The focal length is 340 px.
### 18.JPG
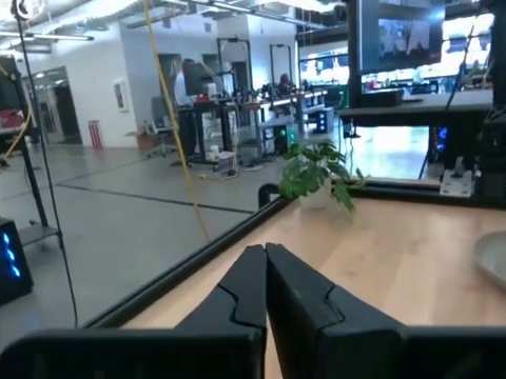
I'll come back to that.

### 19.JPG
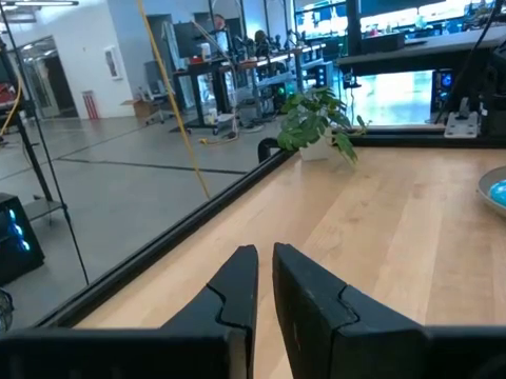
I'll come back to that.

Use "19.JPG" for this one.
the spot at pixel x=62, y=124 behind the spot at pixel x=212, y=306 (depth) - 5.04 m
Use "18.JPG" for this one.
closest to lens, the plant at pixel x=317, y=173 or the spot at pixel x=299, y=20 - the plant at pixel x=317, y=173
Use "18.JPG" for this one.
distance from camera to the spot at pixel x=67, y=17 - 4.52 m
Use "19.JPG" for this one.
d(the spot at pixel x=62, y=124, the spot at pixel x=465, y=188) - 5.74 m
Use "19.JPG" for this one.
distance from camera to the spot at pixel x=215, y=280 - 0.08 m
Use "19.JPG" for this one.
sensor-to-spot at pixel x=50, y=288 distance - 1.58 m
